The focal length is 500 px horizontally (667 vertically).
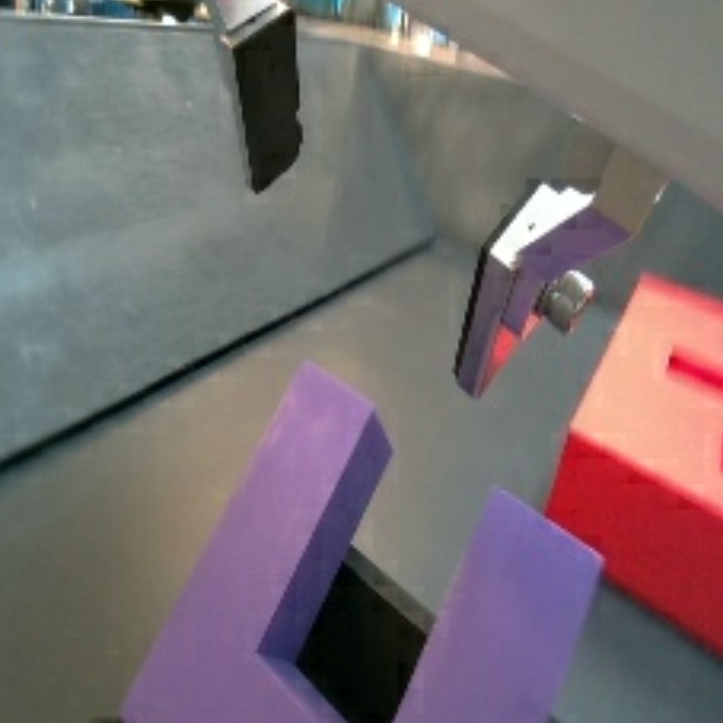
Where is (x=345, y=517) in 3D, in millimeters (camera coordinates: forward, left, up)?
(163, 5, -38)

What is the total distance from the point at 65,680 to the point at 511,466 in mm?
245

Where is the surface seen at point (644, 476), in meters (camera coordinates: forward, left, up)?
(0.231, -0.129, -0.039)

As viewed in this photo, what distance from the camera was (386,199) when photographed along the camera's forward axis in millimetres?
541

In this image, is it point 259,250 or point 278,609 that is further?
point 259,250

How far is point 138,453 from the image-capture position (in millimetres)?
268

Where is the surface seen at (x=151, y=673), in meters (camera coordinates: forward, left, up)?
(0.145, 0.063, -0.070)

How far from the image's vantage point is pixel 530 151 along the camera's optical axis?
52.6 centimetres

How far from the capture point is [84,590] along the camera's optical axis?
0.20 meters

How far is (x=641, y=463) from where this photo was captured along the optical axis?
23.3cm

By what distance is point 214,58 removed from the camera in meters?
0.42

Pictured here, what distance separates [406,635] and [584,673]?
103 millimetres

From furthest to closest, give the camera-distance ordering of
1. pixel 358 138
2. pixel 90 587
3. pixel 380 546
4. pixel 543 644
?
pixel 358 138 > pixel 380 546 > pixel 90 587 > pixel 543 644

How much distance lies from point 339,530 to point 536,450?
204mm

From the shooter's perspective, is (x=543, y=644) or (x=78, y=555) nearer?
(x=543, y=644)

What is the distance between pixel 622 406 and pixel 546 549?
16.6 cm

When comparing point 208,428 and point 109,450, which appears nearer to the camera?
point 109,450

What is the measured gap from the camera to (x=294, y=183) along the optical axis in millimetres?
446

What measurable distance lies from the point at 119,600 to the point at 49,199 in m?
0.20

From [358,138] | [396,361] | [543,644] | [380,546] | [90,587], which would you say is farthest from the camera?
[358,138]

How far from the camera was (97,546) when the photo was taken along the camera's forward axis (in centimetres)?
22.2

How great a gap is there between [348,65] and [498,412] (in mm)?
373

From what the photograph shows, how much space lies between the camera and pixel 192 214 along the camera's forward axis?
360mm
